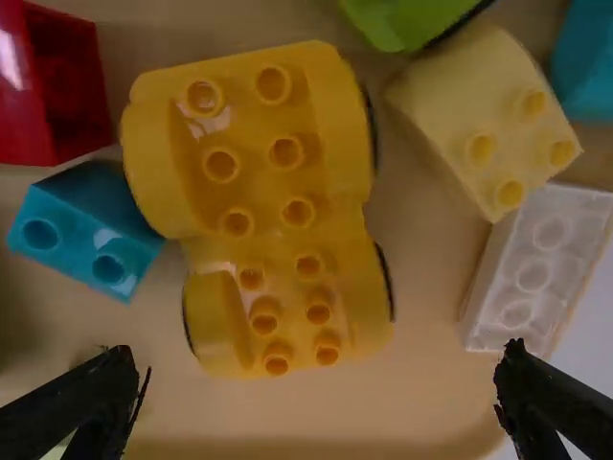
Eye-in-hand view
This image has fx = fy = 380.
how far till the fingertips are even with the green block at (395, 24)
approx. 2.9 centimetres

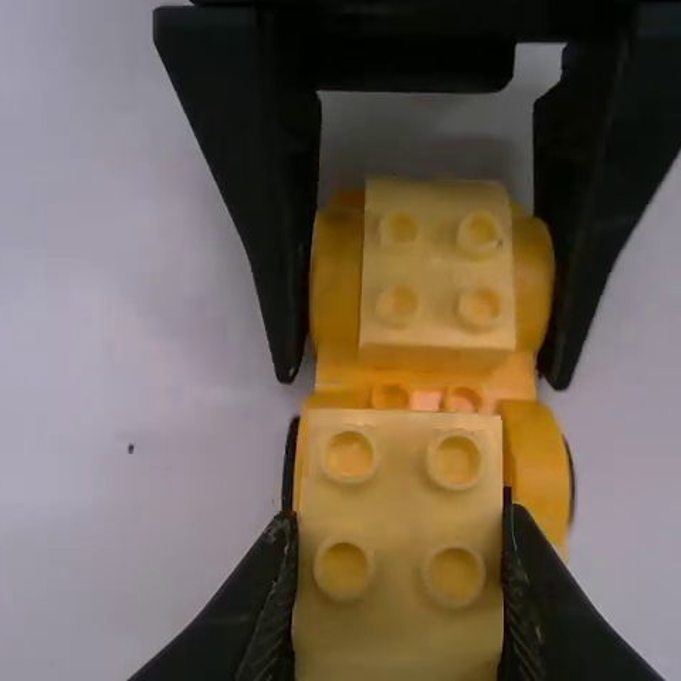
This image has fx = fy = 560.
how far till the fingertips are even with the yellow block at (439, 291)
approx. 3.7 centimetres

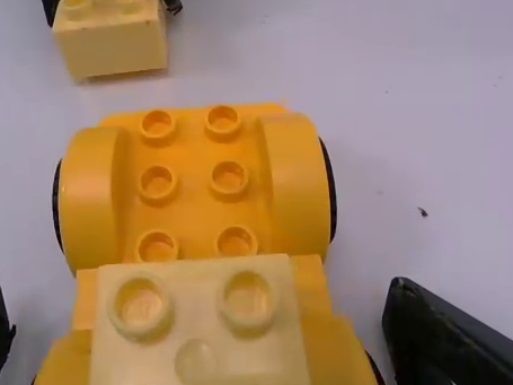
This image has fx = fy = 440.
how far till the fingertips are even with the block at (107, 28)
approx. 6.4 centimetres

